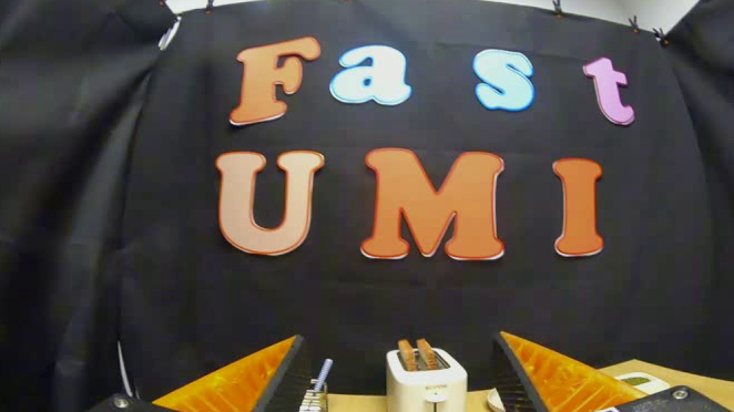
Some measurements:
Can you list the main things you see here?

Toaster, bread slices, colourful letters, black curtain, table, gripper fingers

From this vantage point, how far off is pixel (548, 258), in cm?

Its depth is about 80.9 cm.

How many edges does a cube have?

A cube has twelve edges.

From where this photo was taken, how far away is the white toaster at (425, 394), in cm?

About 47.3 cm from the camera.

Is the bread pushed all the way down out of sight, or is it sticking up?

The bread is sticking up out of the slots.

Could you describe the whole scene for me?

A white toaster holding two slices of bread sits on a light wooden table, with a gripper's orange and black fingers reaching in from both sides. Behind it hangs a black curtain with big colourful letters that spell "Fast UMI". A blue and white striped handle and some white items are also partly visible along the bottom.

